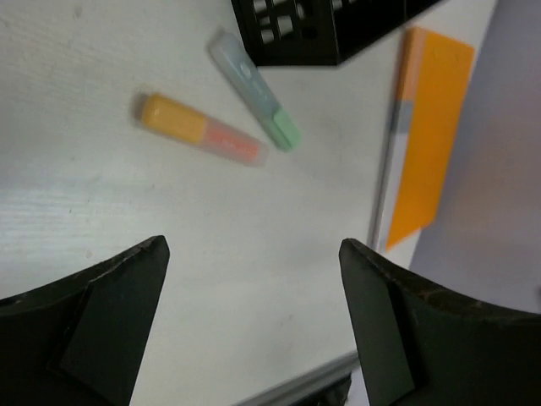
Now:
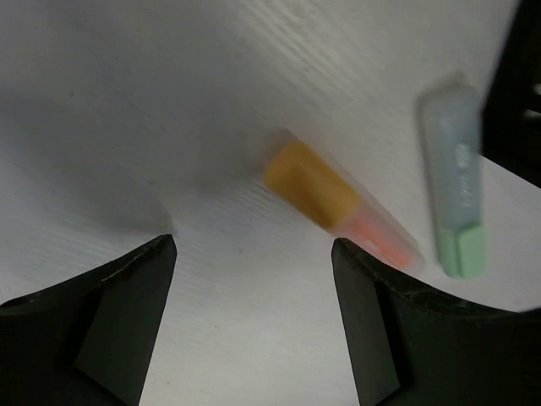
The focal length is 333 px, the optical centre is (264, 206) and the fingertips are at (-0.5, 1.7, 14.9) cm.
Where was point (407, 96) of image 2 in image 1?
[199, 49]
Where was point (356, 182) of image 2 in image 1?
[199, 111]
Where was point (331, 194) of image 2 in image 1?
[189, 121]
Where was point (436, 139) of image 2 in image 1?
[228, 67]
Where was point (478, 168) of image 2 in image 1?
[259, 74]
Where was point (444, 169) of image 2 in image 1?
[241, 82]
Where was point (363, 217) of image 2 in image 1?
[214, 128]
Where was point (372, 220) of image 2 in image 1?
[220, 128]
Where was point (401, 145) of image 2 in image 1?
[211, 78]
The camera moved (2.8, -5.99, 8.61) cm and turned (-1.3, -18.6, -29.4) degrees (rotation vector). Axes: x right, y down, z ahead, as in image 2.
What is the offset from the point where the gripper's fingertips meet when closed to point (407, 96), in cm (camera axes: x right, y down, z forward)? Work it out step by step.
In image 1: (199, 49)
Lens distortion: small
With the camera's turn undone = (199, 49) rotated by (1.3, 18.6, 29.4) degrees = (395, 51)
Shift in y = 51 - 96 = -45 px
Pixels from centre = 51 - 206 = -155 px
Depth = (focal length * move down - pixels from centre * move ahead) / shift = (333 * (-5.99) - (-155) * 8.61) / (-45) = (-1994.67 - (-1334.55)) / (-45) = -660.12 / (-45) = 14.7 cm
Right of the camera = (x - centre x) * depth / focal length = (407 - 264) * 14.7 / 333 = 6.3 cm
Down from the camera = (y - centre y) * depth / focal length = (96 - 206) * 14.7 / 333 = -4.9 cm
Offset = (right, down, depth) - fingertips = (6.3, -4.9, 14.7) - (-0.5, 1.7, 14.9) = (6.8, -6.6, -0.2) cm
Would closing now pinch that exact spot? no
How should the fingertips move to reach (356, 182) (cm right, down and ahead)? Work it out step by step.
In image 1: (199, 111)
Lens distortion: small
With the camera's turn undone = (199, 111) rotated by (1.3, 18.6, 29.4) degrees = (362, 109)
Shift in y = 109 - 182 = -73 px
Pixels from centre = 109 - 206 = -97 px
Depth = (focal length * move down - pixels from centre * move ahead) / shift = (333 * (-5.99) - (-97) * 8.61) / (-73) = (-1994.67 - (-835.17)) / (-73) = -1159.5 / (-73) = 15.9 cm
Right of the camera = (x - centre x) * depth / focal length = (356 - 264) * 15.9 / 333 = 4.4 cm
Down from the camera = (y - centre y) * depth / focal length = (182 - 206) * 15.9 / 333 = -1.1 cm
Offset = (right, down, depth) - fingertips = (4.4, -1.1, 15.9) - (-0.5, 1.7, 14.9) = (4.9, -2.8, 1.0) cm
Would closing now pinch that exact spot? no
